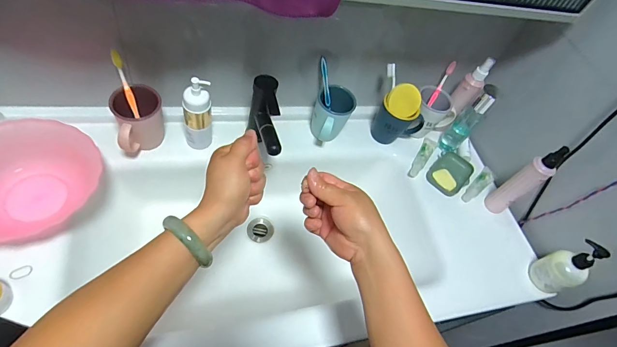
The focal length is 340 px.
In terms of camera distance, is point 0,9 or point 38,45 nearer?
point 0,9

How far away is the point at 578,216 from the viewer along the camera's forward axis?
0.69 metres

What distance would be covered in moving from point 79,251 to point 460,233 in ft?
2.43

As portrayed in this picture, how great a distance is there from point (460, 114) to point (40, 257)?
0.88 meters

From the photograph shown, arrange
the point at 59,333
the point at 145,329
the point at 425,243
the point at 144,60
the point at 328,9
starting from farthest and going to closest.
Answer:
the point at 425,243, the point at 144,60, the point at 328,9, the point at 145,329, the point at 59,333

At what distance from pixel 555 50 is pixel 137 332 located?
0.87 metres

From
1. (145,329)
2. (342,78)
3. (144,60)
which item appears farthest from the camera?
(342,78)

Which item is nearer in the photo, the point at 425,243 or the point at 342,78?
the point at 425,243

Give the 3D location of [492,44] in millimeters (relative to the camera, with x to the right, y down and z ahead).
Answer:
(438, -307, 817)

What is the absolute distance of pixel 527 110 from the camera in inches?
31.07

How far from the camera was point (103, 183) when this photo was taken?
630 mm

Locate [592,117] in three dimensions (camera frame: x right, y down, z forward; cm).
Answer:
(54.3, -10.7, 65.7)

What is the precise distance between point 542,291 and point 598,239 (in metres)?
0.14

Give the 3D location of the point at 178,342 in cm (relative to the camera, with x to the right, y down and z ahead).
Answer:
(-18.9, 24.6, 49.8)

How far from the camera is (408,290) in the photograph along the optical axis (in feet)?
1.20

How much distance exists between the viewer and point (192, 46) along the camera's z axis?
71.5cm

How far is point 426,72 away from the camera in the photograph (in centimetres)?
89.7

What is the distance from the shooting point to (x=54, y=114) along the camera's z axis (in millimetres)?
647

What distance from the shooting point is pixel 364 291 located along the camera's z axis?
0.38 metres

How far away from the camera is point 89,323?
0.31 meters

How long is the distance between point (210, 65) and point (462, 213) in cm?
65.0

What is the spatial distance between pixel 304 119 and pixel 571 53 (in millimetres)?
556

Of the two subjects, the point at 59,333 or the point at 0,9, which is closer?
the point at 59,333
